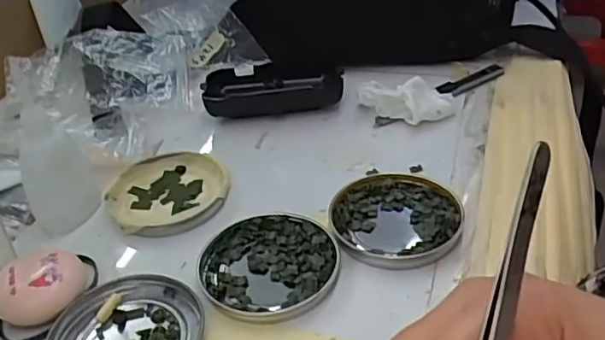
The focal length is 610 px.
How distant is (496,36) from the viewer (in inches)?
20.96

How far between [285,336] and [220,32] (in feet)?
1.10

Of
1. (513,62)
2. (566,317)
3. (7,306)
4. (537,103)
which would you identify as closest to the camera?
(566,317)

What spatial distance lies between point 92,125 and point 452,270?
313 mm

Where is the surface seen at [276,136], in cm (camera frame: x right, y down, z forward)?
(-2.0, -2.6, 46.4)

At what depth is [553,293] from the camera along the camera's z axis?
16.6 centimetres

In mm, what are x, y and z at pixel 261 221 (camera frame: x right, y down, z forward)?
(-25, 32, 375)

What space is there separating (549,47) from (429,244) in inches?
11.26

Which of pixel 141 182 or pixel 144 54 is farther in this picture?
pixel 144 54

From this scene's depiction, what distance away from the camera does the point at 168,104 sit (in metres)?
0.50

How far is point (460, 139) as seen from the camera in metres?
0.44

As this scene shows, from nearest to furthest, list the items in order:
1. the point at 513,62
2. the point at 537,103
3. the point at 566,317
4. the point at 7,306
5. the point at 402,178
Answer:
the point at 566,317, the point at 7,306, the point at 402,178, the point at 537,103, the point at 513,62

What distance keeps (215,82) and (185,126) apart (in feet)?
0.15

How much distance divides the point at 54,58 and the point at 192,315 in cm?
32.1

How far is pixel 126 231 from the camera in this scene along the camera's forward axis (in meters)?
0.38

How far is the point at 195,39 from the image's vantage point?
1.931 feet

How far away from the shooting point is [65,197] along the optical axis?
1.274ft

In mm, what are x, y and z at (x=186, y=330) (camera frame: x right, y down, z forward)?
(-60, 84, 317)

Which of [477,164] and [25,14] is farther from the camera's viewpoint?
[25,14]

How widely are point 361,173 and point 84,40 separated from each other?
28.5cm

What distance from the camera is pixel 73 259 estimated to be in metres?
0.35

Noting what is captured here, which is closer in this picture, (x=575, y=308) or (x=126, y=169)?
(x=575, y=308)

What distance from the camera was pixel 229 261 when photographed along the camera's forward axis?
359 millimetres
